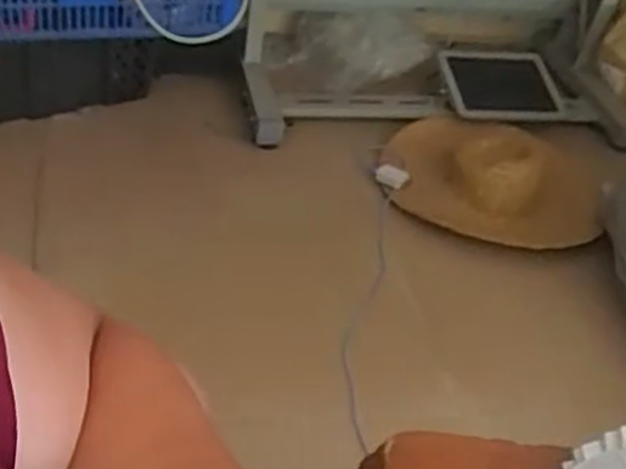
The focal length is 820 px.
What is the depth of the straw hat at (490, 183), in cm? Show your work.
Edge pixels: (378, 159), (599, 208)
Physical size ~ 42.5 cm
Apparent size = sqrt((599 - 378)**2 + (208 - 159)**2) = 226 px
Distance = focal length * physical size / apparent size = 820 * 42.5 / 226 = 154.2 cm
